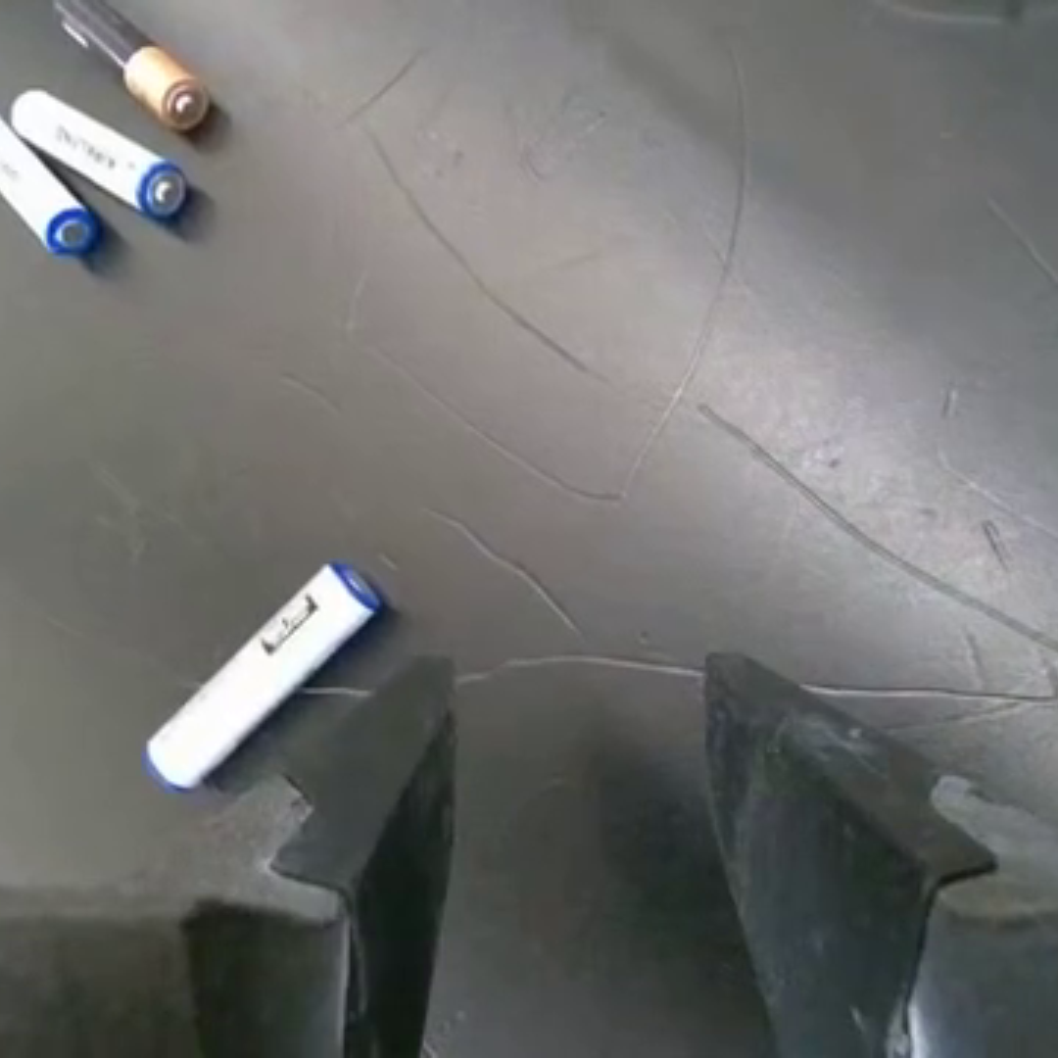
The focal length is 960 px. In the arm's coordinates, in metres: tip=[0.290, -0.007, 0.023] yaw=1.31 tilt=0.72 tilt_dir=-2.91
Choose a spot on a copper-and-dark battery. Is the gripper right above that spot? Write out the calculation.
Copper-and-dark battery: pixel (160, 83)
Going straight down, the gripper lands at: (627, 716)
Offset right in the image ≈ -0.080 m
Offset up in the image ≈ 0.117 m
Image right, in the arm's axes = (cos(yaw), sin(yaw)) = (cos(1.31), sin(1.31)) = (0.258, 0.966)
Image up, in the arm's axes = (-sin(yaw), cos(yaw)) = (-0.966, 0.258)
Move = offset right × image right + offset up × image up = -0.080 × (0.258, 0.966) + 0.117 × (-0.966, 0.258) = (-0.134, -0.047) m
Target = tip + move = (0.290, -0.007) + (-0.134, -0.047) = (0.156, -0.054) m
Length of the move = √((-0.134)² + (-0.047)²) = 0.142 m
Lined up (within 0.02 m)? 0.142 ≥ 0.02, so no
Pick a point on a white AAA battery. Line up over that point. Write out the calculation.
White AAA battery: pixel (54, 127)
Going straight down, the gripper lands at: (627, 716)
Offset right in the image ≈ -0.105 m
Offset up in the image ≈ 0.114 m
Image right, in the arm's axes = (cos(yaw), sin(yaw)) = (cos(1.31), sin(1.31)) = (0.258, 0.966)
Image up, in the arm's axes = (-sin(yaw), cos(yaw)) = (-0.966, 0.258)
Move = offset right × image right + offset up × image up = -0.105 × (0.258, 0.966) + 0.114 × (-0.966, 0.258) = (-0.137, -0.072) m
Target = tip + move = (0.290, -0.007) + (-0.137, -0.072) = (0.153, -0.079) m
Length of the move = √((-0.137)² + (-0.072)²) = 0.155 m
Lined up before the move (within 0.02 m)? 0.155 ≥ 0.02, so no
